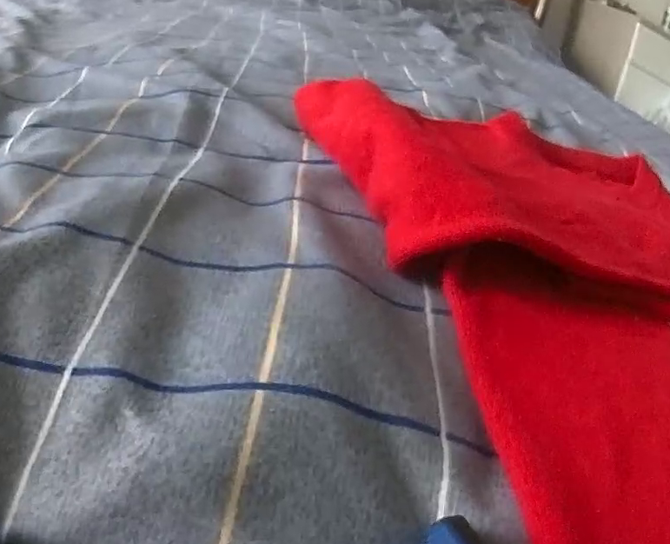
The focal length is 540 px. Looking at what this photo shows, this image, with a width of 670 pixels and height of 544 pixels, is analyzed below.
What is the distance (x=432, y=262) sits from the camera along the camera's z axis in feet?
0.60

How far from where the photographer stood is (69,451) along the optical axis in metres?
0.09

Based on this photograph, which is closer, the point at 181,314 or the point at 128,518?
the point at 128,518

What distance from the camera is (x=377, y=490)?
104 mm

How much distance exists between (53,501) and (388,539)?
0.218 feet

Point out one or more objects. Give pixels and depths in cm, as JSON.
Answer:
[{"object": "bed", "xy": [41, 318], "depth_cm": 12.1}]

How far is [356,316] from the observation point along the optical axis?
147 mm

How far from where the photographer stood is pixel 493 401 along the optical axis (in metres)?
0.13

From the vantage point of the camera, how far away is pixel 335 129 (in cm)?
24.8

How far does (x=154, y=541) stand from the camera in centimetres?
8.4

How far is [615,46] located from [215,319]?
1.81 metres

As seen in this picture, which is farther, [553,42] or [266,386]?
[553,42]

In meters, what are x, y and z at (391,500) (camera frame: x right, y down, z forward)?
(0.013, 0.046, 0.103)

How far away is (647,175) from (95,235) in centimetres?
40.9

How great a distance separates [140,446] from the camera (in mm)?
100

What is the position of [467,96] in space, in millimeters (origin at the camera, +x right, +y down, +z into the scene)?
(121, -155, 448)

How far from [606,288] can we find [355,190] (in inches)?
4.30

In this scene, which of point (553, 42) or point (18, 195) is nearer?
point (18, 195)
